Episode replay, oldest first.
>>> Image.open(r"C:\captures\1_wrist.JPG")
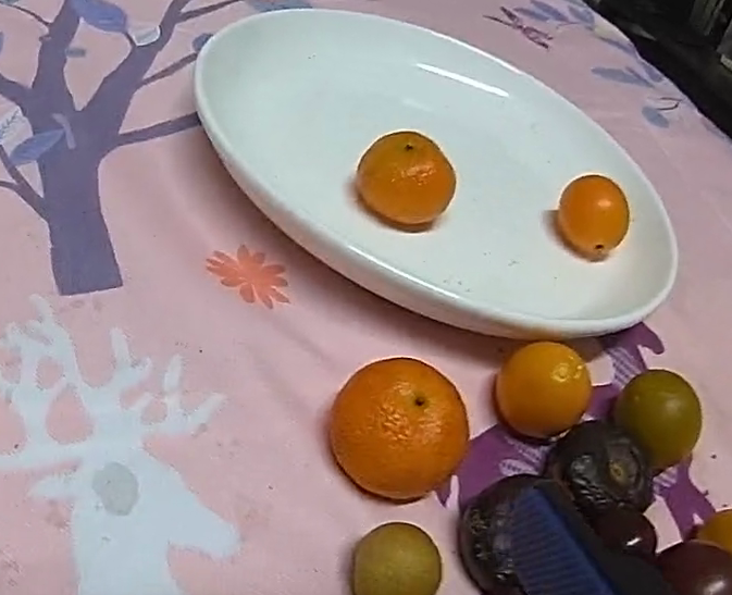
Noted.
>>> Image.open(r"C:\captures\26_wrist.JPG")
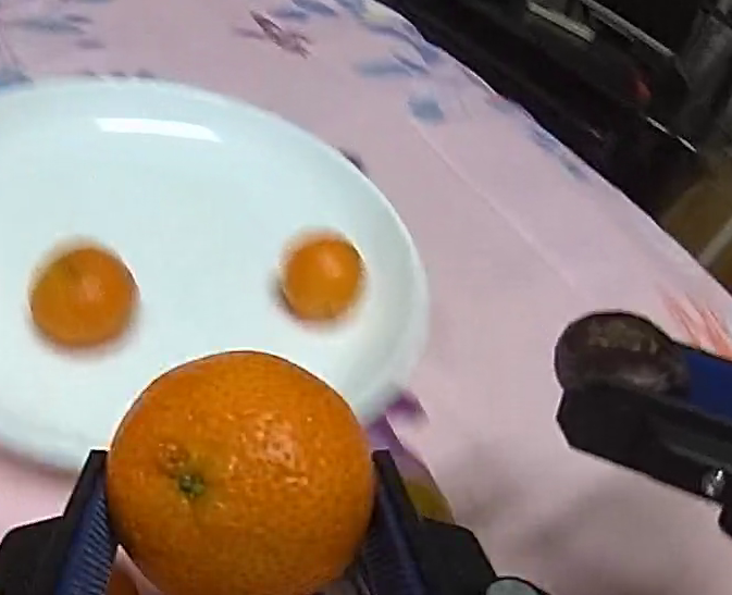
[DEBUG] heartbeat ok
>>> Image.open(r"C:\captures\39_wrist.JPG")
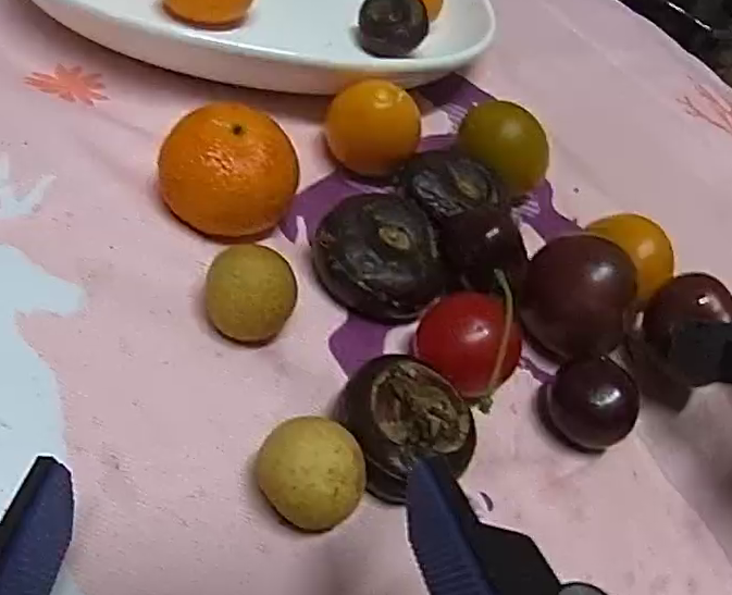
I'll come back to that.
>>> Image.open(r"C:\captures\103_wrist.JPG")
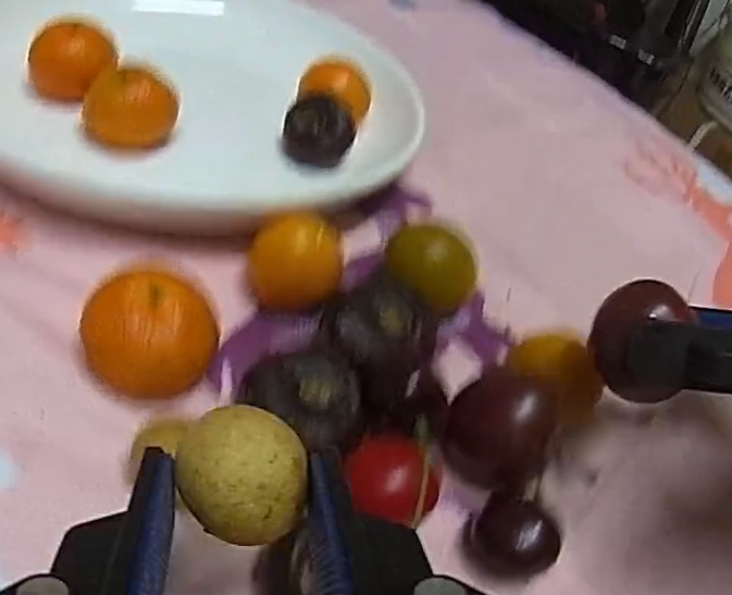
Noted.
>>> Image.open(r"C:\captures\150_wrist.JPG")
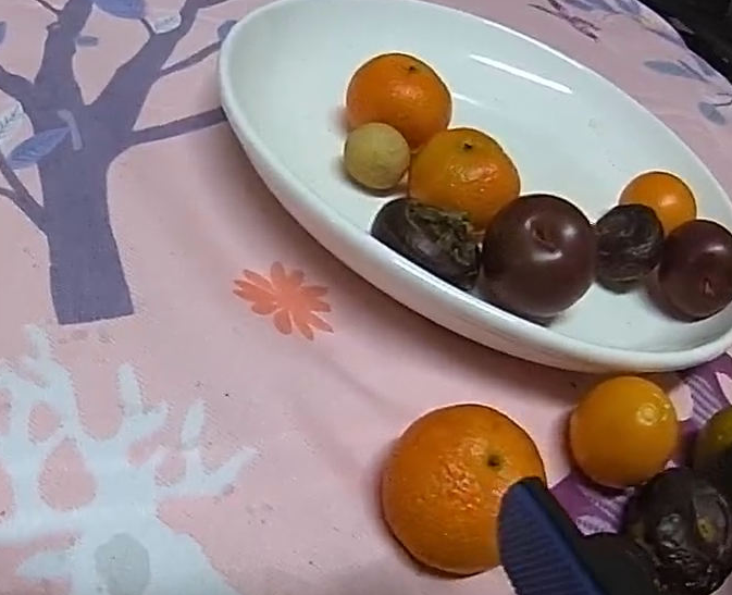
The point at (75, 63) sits 27.5 centimeters from the camera.
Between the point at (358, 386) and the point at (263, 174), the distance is 7.3 centimeters.
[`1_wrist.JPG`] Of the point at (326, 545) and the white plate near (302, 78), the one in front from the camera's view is the point at (326, 545).
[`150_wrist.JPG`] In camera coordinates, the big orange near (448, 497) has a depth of 15.5 centimeters.
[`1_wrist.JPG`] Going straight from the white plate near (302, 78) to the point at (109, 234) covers 16.4 centimeters.
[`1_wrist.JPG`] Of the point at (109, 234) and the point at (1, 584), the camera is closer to the point at (1, 584).
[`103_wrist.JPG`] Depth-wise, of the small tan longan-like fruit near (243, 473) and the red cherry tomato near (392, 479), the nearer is the small tan longan-like fruit.
